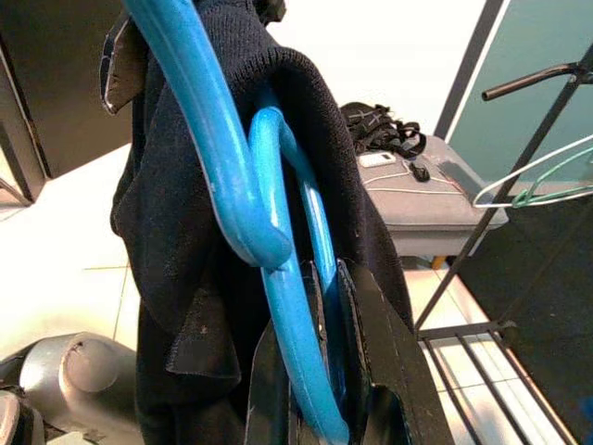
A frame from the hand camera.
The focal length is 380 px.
what depth is the point at <63, 361> at -> ~0.336m.
Range to the point at <220, 360>? -> ~0.119m.
How far back from the lens is the point at <385, 273>? -> ~0.132m.
The point at <67, 346> — depth? -> ~0.346m.
Quick one: the point at <295, 377> nearer the lens than the point at <182, 231>? -> Yes.
How much distance lies between the point at <220, 360> and the point at <415, 184>, point to point? -> ~1.158m.
From this vantage point, how far off is the point at <415, 184>? -> ~1.192m.
